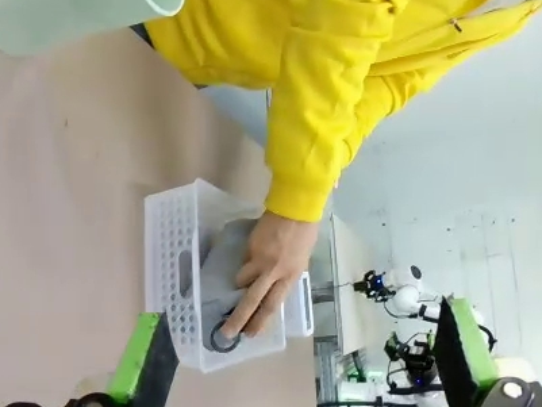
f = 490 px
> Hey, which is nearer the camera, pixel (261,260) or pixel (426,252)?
Pixel (261,260) is closer.
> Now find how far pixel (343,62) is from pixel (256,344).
Roughly 383 mm.
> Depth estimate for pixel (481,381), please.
Roughly 99 mm.
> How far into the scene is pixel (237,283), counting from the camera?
Maybe 582 mm.
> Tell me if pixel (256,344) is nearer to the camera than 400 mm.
No
